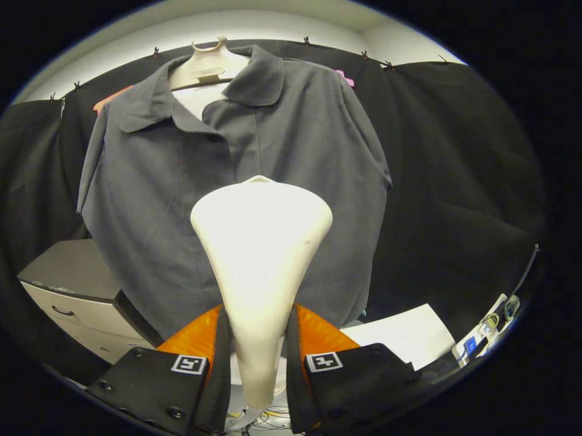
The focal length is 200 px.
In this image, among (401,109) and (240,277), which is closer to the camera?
(240,277)

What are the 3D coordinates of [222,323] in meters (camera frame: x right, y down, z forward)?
(-0.038, 0.073, 0.098)

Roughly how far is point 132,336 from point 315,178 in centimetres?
51.3

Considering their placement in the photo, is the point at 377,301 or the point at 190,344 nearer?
the point at 190,344

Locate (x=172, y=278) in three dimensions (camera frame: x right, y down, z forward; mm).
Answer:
(-170, 102, 239)

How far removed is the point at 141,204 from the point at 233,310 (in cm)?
21.1

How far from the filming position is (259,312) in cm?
10.7

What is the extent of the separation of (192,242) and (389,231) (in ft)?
3.857

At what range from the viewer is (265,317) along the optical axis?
10.7cm

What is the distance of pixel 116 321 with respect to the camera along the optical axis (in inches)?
8.97

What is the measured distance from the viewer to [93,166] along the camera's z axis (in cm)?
16.7

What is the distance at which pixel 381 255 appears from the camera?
1198mm

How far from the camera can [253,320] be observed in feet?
0.344

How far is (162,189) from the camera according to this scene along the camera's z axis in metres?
0.215

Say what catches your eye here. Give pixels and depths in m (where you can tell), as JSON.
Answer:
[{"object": "white sheet", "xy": [405, 333]}, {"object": "white garment steamer", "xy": [260, 243]}, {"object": "dark grey collared shirt", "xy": [253, 157], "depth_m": 0.234}, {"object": "pale hanger form", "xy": [208, 66]}]

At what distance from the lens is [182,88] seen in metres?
0.193

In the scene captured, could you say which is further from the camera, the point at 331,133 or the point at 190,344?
the point at 331,133

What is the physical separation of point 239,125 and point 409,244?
118.8cm
